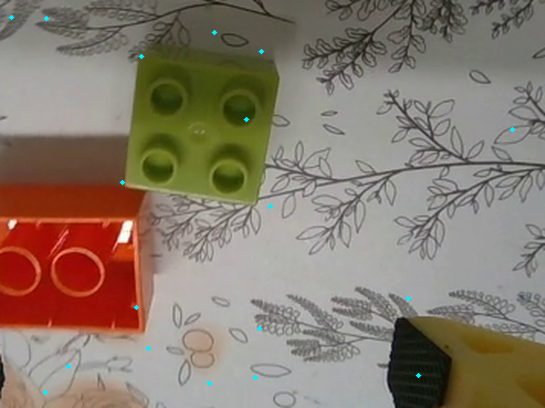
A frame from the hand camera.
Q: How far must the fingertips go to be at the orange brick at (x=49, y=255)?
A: 6.3 centimetres
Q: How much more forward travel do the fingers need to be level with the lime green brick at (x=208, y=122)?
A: 5.2 centimetres
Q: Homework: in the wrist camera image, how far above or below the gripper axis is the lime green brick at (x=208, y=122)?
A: 1.4 centimetres up
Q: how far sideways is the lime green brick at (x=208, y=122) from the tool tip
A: 0.3 centimetres to the right
